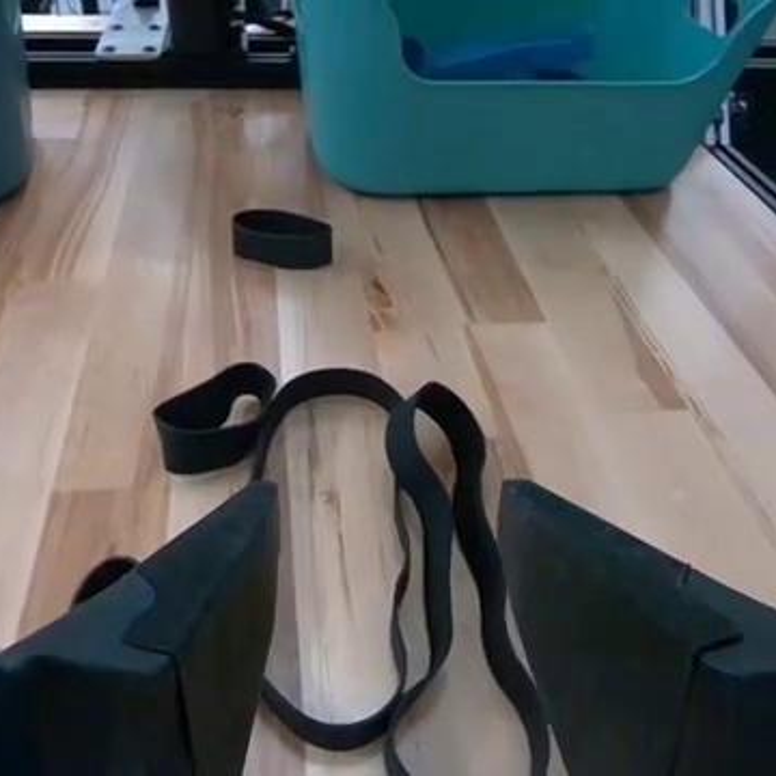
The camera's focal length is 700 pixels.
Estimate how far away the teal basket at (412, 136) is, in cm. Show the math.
Physical size ~ 23.5 cm
Opposite edges: (305, 97), (725, 97)
Size in the image = 725 - 305 = 420 px
Distance = focal length * physical size / size in the image = 700 * 23.5 / 420 = 39.2 cm
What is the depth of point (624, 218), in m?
0.42
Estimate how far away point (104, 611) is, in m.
0.07
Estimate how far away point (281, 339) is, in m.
0.33
